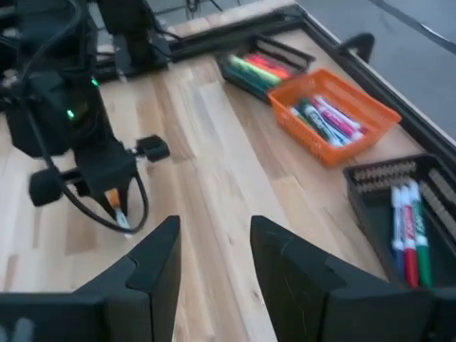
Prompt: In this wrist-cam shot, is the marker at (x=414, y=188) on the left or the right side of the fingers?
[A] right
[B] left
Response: A

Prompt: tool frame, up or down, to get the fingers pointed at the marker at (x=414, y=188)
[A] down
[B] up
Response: A

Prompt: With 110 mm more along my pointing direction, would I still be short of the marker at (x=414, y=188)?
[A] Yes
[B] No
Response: A

